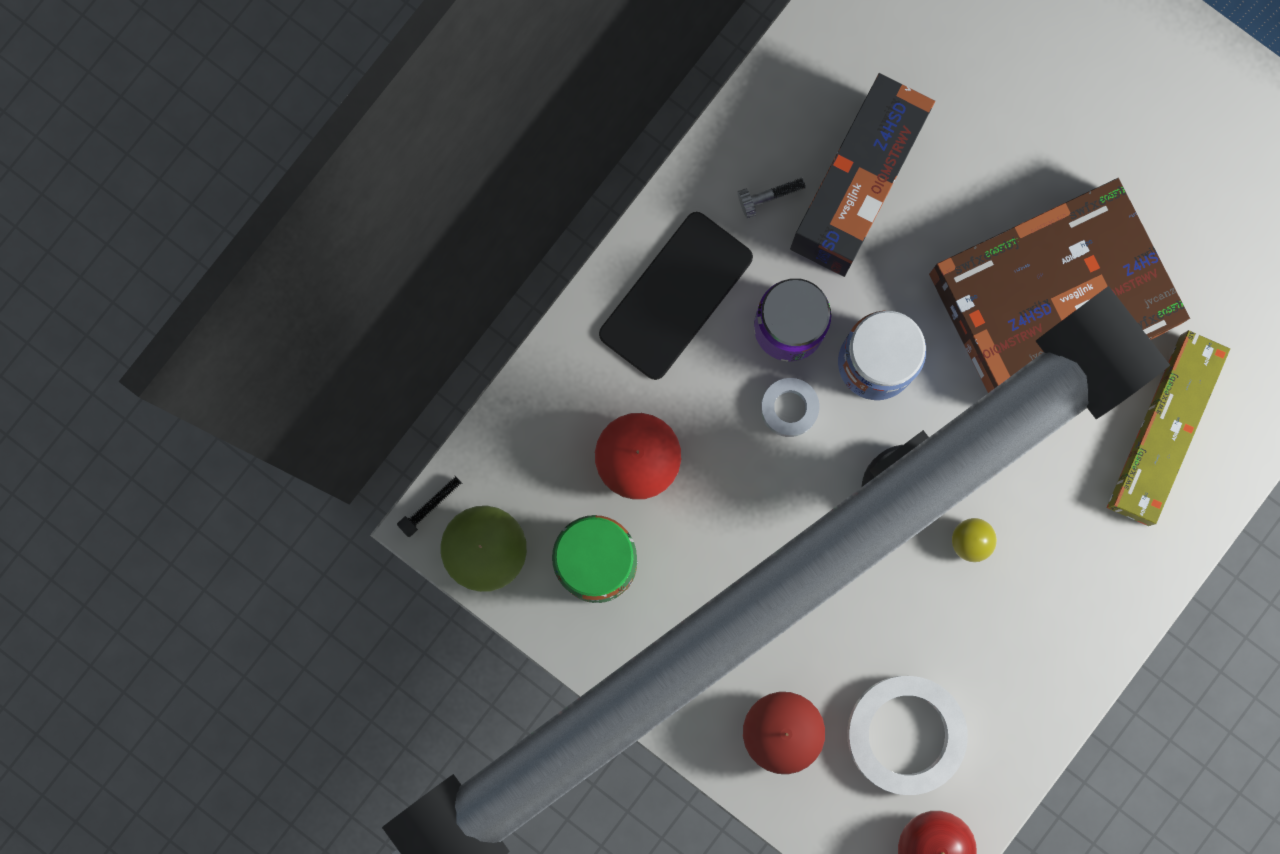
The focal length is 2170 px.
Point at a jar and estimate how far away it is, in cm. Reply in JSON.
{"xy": [792, 319], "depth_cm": 204.1}
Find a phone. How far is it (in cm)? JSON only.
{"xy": [675, 295], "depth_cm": 213.1}
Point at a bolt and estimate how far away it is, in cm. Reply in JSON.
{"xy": [766, 196], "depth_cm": 212.9}
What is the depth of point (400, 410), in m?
2.733
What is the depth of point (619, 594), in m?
2.056
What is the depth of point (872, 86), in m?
2.072
